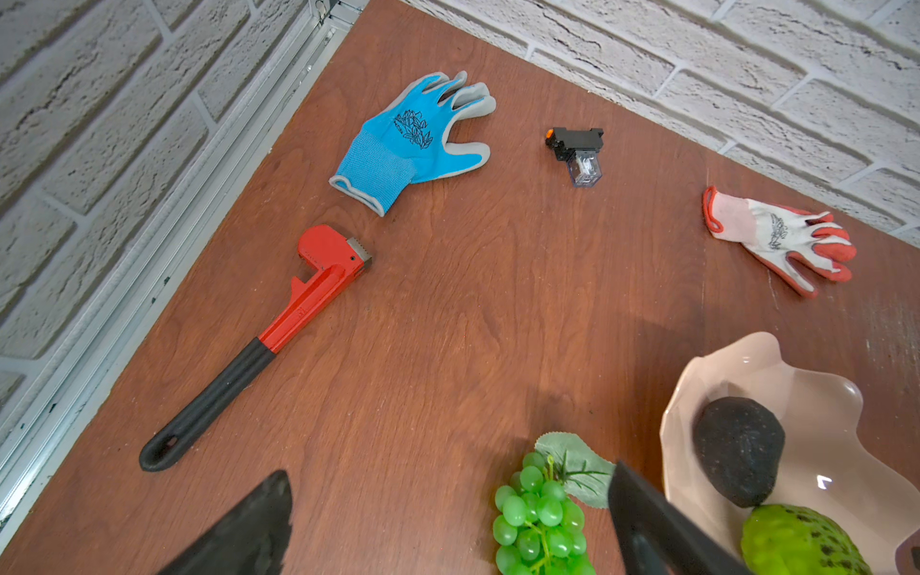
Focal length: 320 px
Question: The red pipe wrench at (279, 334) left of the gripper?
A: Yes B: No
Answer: A

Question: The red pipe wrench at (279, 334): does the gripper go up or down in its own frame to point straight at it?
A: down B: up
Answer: A

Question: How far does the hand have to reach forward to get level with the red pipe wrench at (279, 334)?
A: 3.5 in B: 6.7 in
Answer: B

